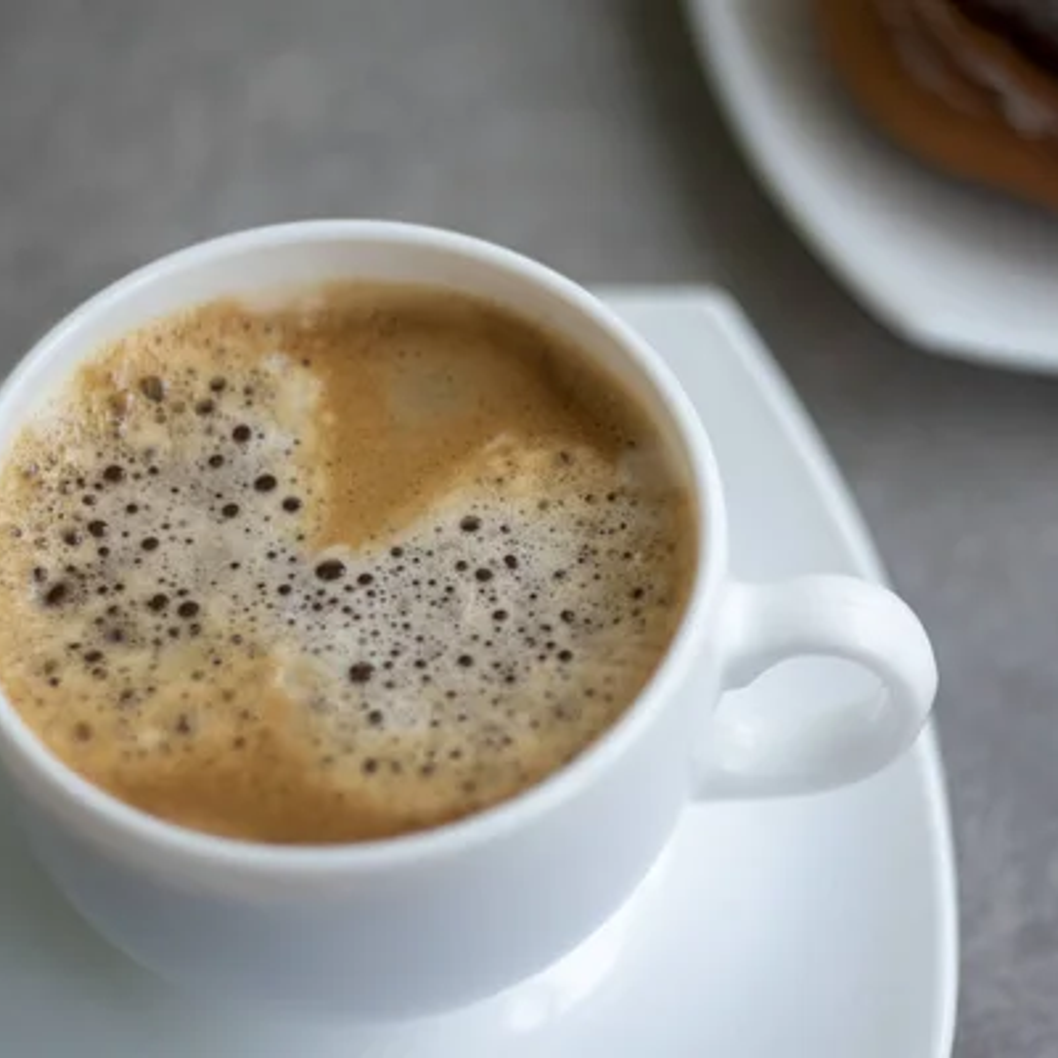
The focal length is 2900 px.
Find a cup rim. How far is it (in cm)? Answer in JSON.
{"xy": [347, 850], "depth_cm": 28.6}
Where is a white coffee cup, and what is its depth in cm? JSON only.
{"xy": [501, 850], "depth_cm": 29.2}
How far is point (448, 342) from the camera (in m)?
0.343
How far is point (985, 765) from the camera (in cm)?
39.6
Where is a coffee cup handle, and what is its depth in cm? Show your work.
Location: (815, 723)
Endpoints: (715, 797), (897, 599)
Apparent size = √((897 − 715)² + (797 − 599)²) = 269 px
Actual size ≈ 2.9 cm
Distance = focal length × actual size / apparent size = 2900 × 2.9 / 269 = 31.3 cm
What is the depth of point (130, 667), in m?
0.310
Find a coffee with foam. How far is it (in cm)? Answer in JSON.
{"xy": [334, 564], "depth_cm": 32.1}
